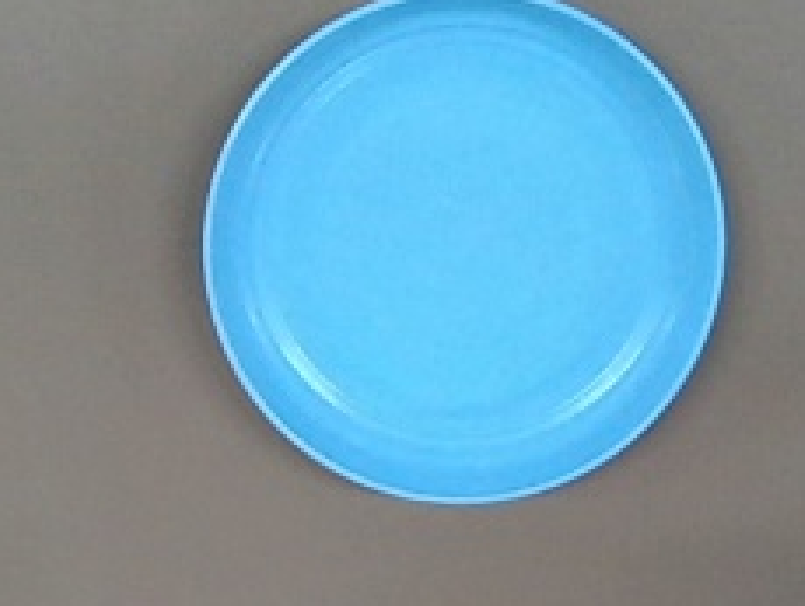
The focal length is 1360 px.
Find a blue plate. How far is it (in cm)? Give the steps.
Position in the image: (467, 225)
Edge pixels: (208, 245), (722, 245)
Size in the image = 722 - 208 = 514 px
True size ≈ 19.6 cm
Distance from the camera = focal length · true size / size in the image = 1360 · 19.6 / 514 = 51.9 cm
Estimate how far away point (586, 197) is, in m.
0.52
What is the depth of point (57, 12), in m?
0.51
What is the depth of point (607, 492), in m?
0.56
